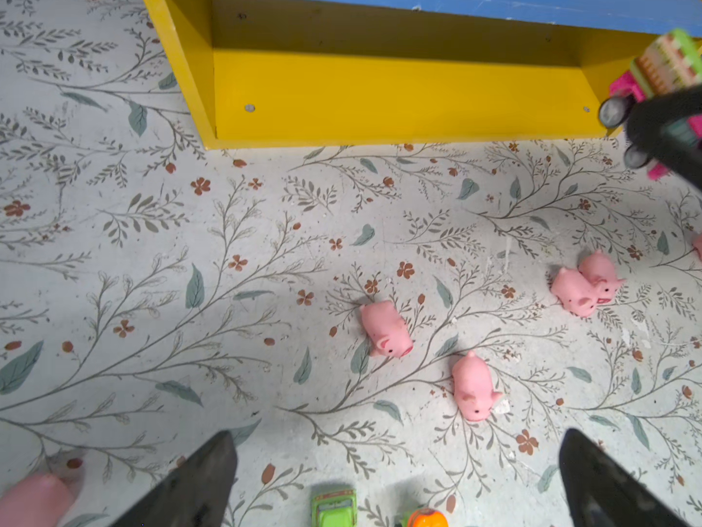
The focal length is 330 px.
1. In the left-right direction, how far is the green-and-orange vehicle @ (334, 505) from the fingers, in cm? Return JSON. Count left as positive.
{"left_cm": 3.9}
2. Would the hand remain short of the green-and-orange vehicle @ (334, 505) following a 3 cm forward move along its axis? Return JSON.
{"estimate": true}
